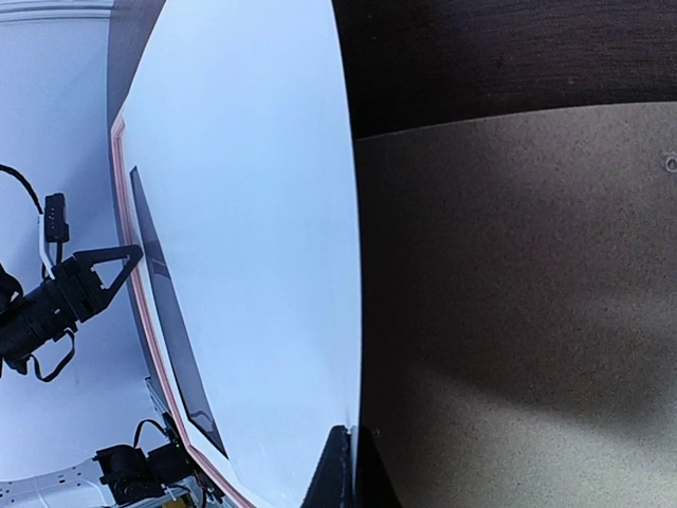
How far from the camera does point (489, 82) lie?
85mm

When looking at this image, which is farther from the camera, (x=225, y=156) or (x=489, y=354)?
(x=225, y=156)

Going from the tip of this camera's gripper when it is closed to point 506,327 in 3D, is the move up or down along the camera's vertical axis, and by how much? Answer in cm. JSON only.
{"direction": "up", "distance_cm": 3.3}

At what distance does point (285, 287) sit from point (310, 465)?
10.8 cm

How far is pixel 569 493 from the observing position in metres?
0.08

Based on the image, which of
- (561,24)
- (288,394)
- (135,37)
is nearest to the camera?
(561,24)

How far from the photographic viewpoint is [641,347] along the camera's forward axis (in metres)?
0.07

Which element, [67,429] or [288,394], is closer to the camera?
[288,394]

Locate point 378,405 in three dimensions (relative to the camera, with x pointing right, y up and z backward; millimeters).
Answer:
(14, -64, -139)

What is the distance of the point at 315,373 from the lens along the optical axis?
158mm

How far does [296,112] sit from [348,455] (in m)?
0.12

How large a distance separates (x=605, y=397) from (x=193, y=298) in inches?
10.25

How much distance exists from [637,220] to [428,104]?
6.7 cm

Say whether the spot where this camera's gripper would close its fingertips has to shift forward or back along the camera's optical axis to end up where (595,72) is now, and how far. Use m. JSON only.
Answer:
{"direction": "back", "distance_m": 0.028}

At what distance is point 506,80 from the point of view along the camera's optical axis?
8.1 centimetres

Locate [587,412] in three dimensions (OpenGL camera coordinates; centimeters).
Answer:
(6.9, -4.5, -7.8)

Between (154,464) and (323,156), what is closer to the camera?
(323,156)

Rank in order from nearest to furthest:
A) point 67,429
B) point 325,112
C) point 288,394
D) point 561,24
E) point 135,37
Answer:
point 561,24, point 325,112, point 288,394, point 135,37, point 67,429

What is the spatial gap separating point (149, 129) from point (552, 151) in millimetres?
315

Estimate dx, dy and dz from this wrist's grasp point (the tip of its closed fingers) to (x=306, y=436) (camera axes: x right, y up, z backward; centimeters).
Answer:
(-2.2, -4.6, -8.5)

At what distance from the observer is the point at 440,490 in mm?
123

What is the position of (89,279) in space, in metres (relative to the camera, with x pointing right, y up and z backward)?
(-0.261, -0.029, -0.304)

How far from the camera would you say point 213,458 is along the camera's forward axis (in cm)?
32.7

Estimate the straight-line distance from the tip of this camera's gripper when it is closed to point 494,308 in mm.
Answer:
57

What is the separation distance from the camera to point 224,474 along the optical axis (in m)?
0.32

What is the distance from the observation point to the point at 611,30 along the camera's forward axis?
57mm

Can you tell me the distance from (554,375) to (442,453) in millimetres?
59
